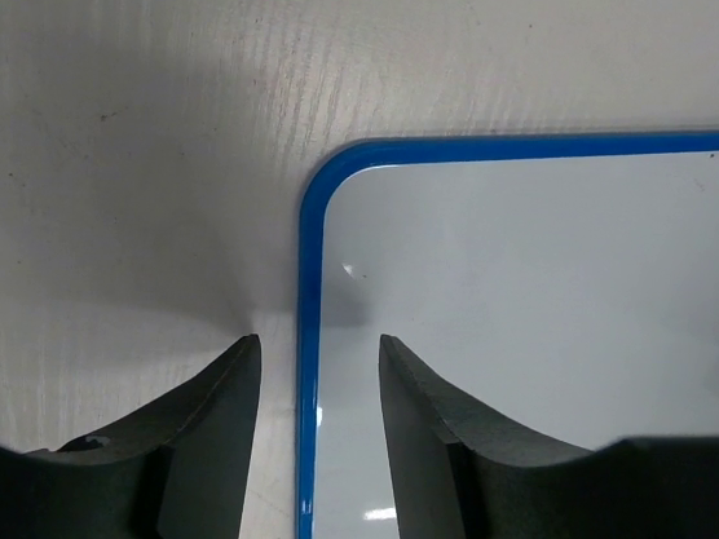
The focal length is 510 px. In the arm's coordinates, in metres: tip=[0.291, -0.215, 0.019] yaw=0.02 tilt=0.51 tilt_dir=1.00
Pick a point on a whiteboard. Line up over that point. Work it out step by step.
Whiteboard: at (555, 273)
Where the gripper would land: (310, 333)
Gap right in the image ~ 0.089 m
Gap up in the image ~ 0.008 m
Image right, in the arm's axes = (cos(yaw), sin(yaw)) = (cos(0.02), sin(0.02)) = (1.000, 0.020)
Image up, in the arm's axes = (-sin(yaw), cos(yaw)) = (-0.020, 1.000)
Move = gap right * image right + gap up * image up = 0.089 * (1.000, 0.020) + 0.008 * (-0.020, 1.000) = (0.089, 0.010) m
Goal = tip + move = (0.291, -0.215) + (0.089, 0.010) = (0.380, -0.205) m
Length of the move = sqrt(0.089**2 + 0.010**2) = 0.090 m
Lined up before moving (within 0.02 m)? 0.090 >= 0.02, so no
